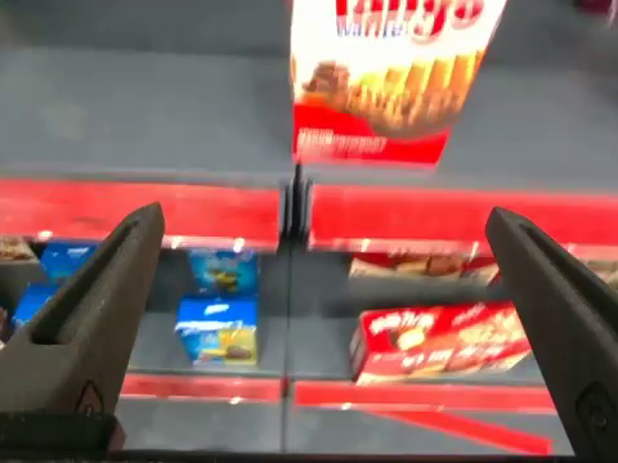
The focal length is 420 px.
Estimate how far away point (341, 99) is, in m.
0.23
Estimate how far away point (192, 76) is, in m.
0.34
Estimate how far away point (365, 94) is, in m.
0.23
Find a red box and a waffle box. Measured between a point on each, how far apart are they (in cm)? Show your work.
Red box: pixel (464, 338), depth: about 51.3 cm
Waffle box: pixel (386, 53), depth: about 21.1 cm
Offset across the image: about 27.3 cm
Depth offset = 51.3 - 21.1 = 30.2 cm
Straight-line distance = sqrt(offset across the image^2 + depth offset^2) = sqrt(27.3^2 + 30.2^2) = 40.7 cm
